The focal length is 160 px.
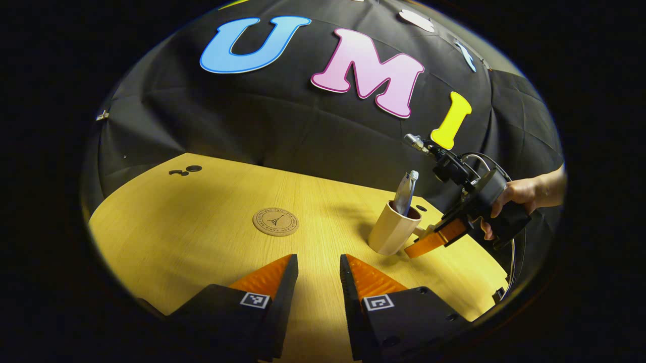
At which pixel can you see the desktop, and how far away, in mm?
(201,252), 167 mm

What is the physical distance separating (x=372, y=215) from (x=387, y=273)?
21.7 cm

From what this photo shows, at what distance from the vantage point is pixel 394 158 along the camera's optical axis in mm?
565

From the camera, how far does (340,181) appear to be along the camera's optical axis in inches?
24.49

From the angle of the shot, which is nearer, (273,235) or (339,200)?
(273,235)

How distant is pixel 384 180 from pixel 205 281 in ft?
2.181

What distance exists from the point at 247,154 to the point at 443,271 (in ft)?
2.273

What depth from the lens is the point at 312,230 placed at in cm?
30.6

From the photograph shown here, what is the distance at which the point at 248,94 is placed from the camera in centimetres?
36.3

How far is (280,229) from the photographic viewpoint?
0.919ft

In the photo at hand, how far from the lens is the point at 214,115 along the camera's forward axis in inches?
15.00

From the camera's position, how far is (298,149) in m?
0.517

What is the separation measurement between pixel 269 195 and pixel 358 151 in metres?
0.340

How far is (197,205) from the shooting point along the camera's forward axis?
252 millimetres

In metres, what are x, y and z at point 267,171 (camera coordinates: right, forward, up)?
(-0.190, 0.527, 0.052)

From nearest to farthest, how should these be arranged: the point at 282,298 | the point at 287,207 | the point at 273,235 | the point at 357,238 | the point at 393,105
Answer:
the point at 282,298, the point at 273,235, the point at 357,238, the point at 287,207, the point at 393,105

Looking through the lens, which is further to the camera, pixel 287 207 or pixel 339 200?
pixel 339 200

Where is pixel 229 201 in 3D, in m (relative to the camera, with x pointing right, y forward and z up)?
(-0.204, 0.311, -0.042)
